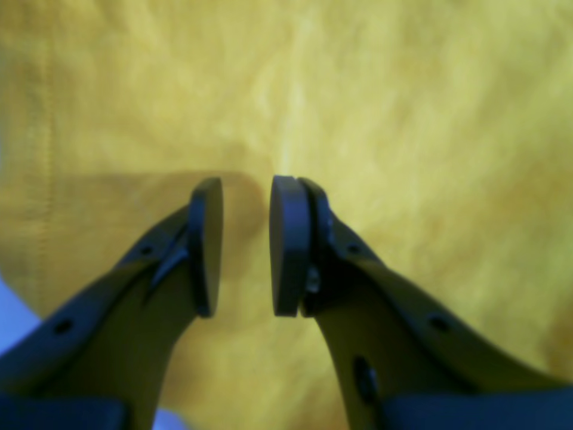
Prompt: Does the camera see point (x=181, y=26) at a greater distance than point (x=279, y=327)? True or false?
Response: False

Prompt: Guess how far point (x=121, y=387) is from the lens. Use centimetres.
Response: Looks like 6.5 centimetres.

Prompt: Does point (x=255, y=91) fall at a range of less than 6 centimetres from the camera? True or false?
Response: False

